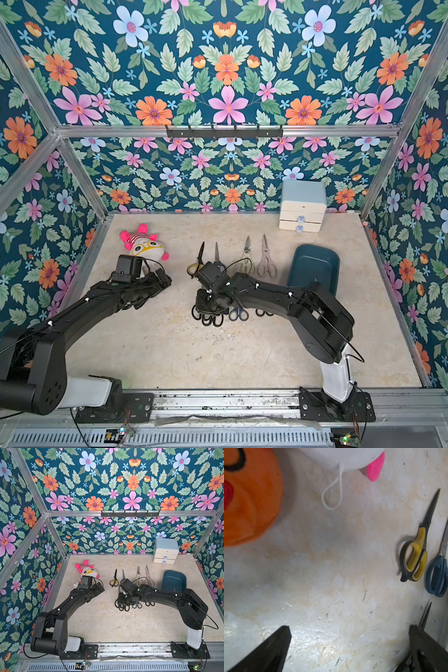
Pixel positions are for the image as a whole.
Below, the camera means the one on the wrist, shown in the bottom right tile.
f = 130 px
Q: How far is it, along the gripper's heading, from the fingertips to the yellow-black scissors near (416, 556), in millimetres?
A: 118 millimetres from the fingertips.
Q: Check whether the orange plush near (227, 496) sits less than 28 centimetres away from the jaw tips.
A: Yes.
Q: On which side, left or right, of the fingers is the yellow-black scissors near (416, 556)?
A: Right, that's it.
